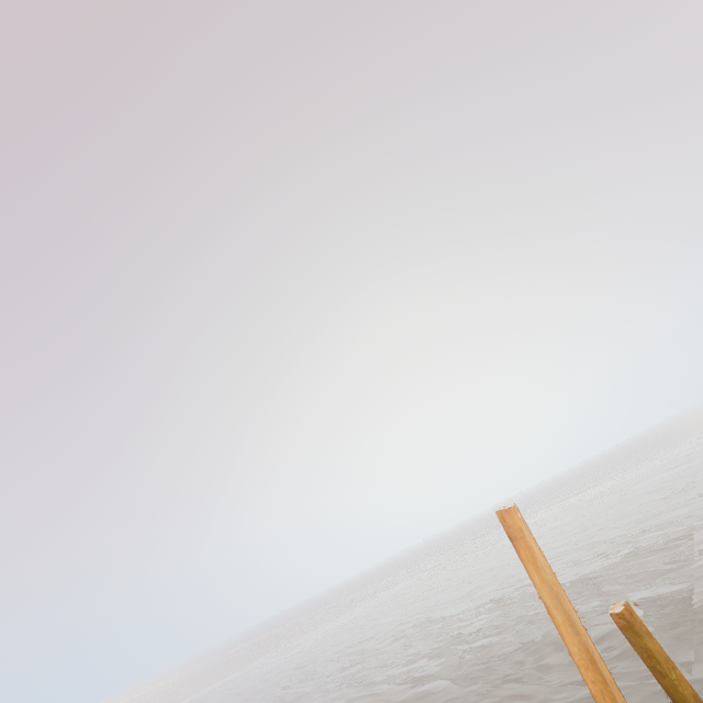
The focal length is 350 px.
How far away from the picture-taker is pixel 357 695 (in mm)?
22375

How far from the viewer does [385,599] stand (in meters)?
66.9

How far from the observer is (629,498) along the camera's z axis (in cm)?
4428

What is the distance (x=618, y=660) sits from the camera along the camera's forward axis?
12672 mm

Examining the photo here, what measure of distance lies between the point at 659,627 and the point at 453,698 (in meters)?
9.20

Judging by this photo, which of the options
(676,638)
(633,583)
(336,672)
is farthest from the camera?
(336,672)

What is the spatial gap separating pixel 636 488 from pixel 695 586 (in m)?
43.5

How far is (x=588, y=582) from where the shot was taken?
2202 centimetres

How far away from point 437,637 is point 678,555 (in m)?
16.8

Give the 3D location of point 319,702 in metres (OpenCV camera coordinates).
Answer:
(-2.30, 24.87, 24.91)

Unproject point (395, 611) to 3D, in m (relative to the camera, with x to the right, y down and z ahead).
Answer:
(5.96, 34.78, 47.06)

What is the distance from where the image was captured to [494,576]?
38.0 metres

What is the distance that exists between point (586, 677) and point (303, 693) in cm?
3469

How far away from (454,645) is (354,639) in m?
25.0

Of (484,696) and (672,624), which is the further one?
(484,696)

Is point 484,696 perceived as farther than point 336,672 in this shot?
No

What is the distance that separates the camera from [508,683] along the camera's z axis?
48.8 ft

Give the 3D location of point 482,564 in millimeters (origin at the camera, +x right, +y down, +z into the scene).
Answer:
(18812, 30461, 50375)

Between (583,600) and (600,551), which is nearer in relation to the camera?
(583,600)

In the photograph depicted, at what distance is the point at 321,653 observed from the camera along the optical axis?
144 feet

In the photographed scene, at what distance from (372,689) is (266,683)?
28871 millimetres

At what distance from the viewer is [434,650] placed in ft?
77.6

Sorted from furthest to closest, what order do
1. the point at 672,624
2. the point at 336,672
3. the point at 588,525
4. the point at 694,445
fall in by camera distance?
the point at 694,445
the point at 588,525
the point at 336,672
the point at 672,624
